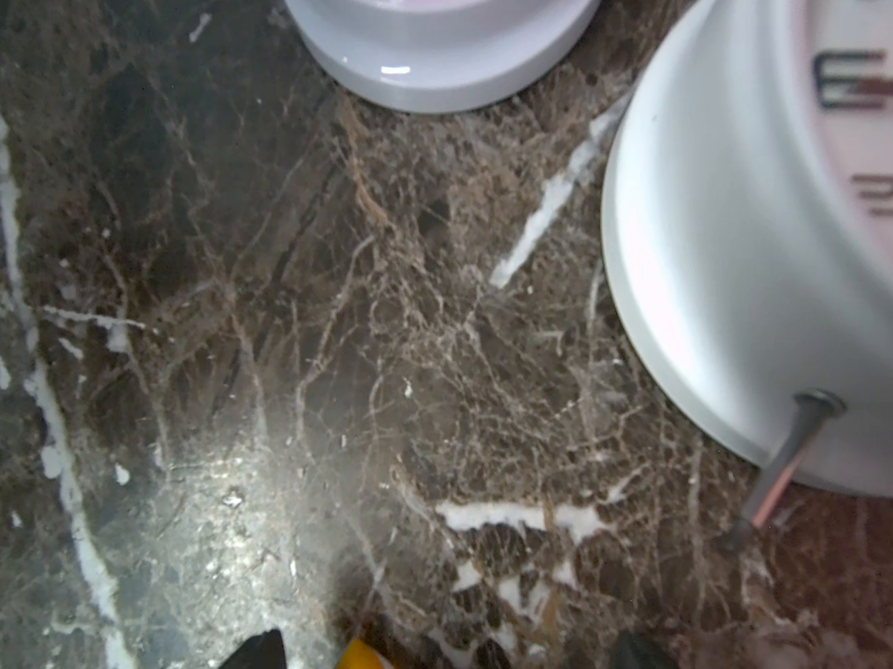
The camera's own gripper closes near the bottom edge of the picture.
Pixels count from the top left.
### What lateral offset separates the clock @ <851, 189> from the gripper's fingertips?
53 mm to the right.

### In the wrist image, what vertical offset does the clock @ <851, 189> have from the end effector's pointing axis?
84 mm up.

